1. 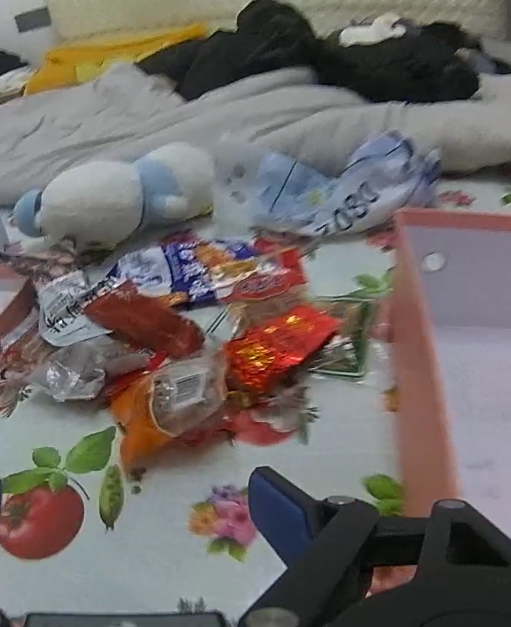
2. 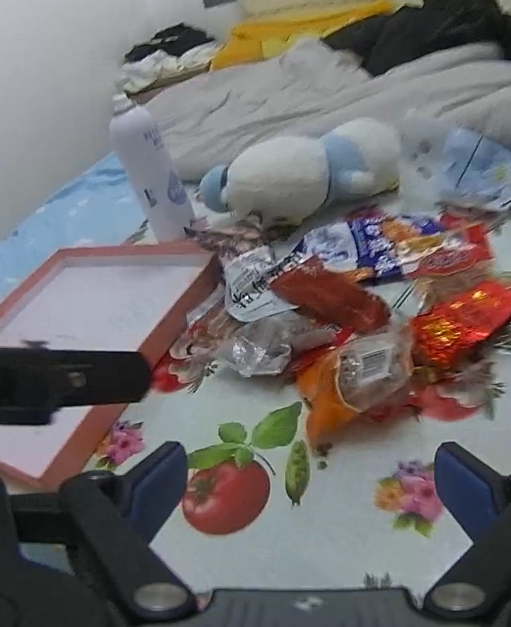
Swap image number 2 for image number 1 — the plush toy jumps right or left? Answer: left
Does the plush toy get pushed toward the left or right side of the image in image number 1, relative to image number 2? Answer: left
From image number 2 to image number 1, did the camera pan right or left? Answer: right
